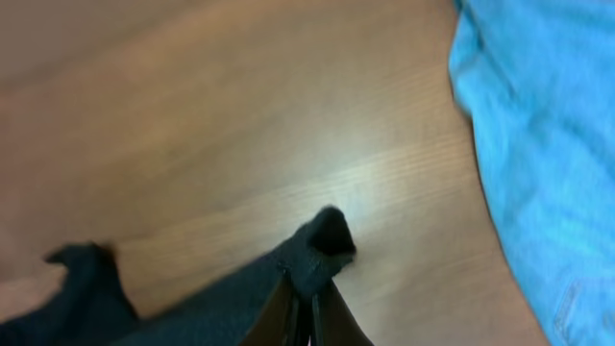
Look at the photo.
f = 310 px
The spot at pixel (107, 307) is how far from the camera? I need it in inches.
It's roughly 18.7 inches from the lens.
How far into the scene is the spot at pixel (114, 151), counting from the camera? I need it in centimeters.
The camera is 53.8 centimeters from the spot at pixel (114, 151).
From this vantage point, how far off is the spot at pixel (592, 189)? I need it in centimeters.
Estimated at 36.0 centimeters.
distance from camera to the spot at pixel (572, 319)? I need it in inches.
Maybe 14.0 inches.
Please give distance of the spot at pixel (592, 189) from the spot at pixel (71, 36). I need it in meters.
Roughly 0.836 meters in a straight line.
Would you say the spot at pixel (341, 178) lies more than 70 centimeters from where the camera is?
No.
